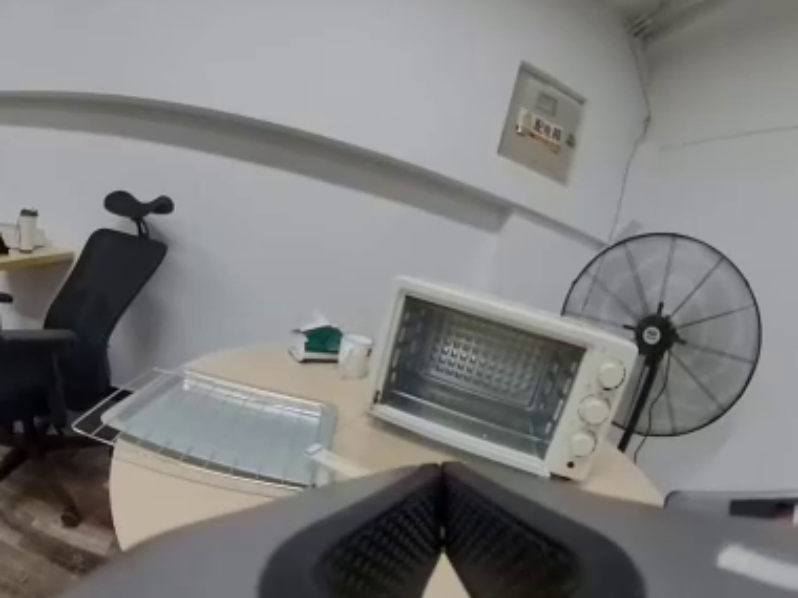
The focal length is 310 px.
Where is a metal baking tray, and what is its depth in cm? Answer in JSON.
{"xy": [202, 422], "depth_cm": 38.8}
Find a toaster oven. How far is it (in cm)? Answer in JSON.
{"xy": [505, 382], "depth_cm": 73.8}
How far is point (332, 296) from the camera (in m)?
1.426
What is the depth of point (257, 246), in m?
1.281
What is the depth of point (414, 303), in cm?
57.9
